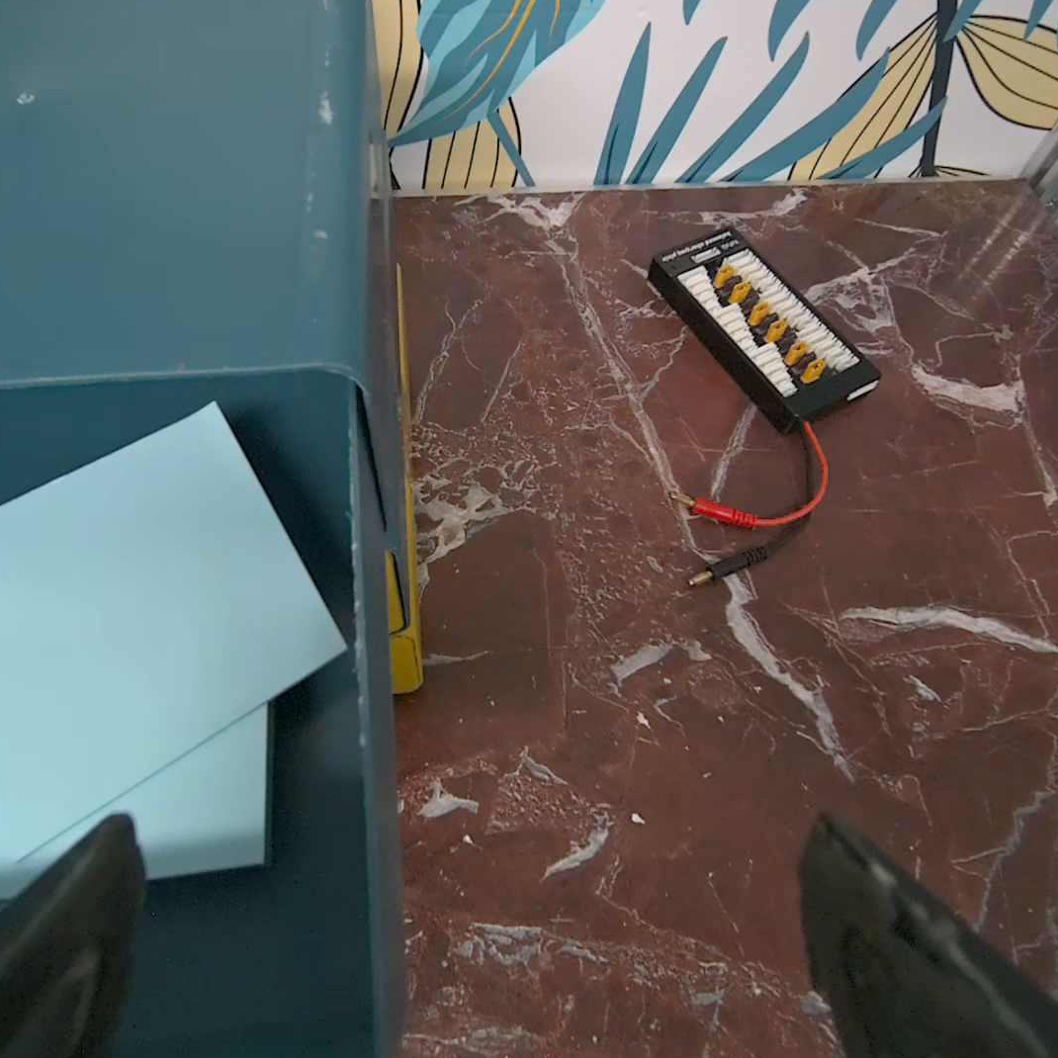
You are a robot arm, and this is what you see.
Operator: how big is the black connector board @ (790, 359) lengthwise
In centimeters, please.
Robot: 14.3 centimetres
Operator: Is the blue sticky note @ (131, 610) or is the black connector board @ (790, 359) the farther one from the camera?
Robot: The black connector board
